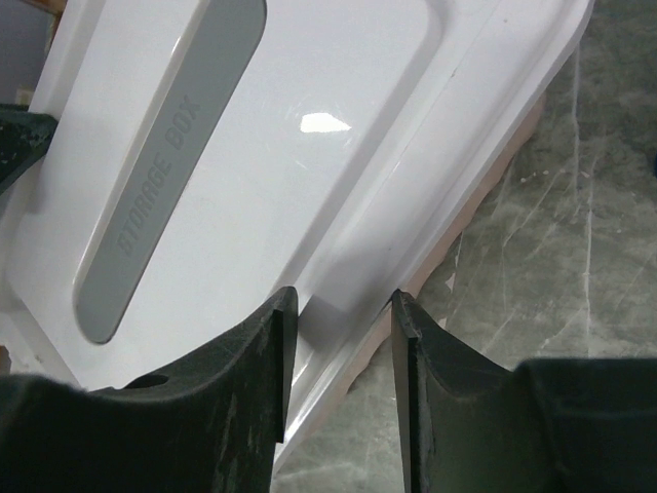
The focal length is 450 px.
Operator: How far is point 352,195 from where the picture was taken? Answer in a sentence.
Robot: The range from the camera to point 352,195 is 15 cm.
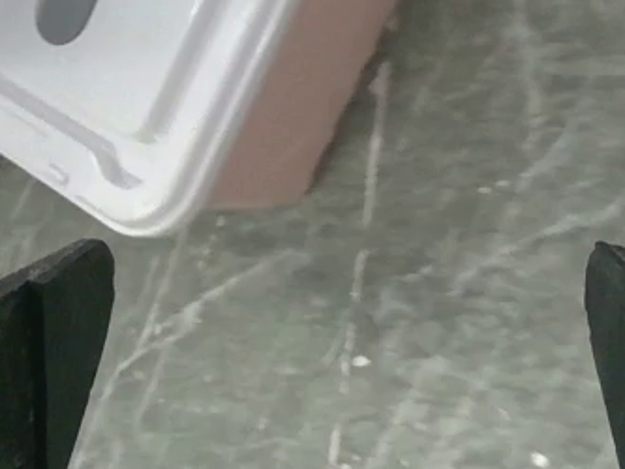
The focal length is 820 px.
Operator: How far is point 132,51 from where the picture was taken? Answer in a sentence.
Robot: The range from the camera to point 132,51 is 37 cm.
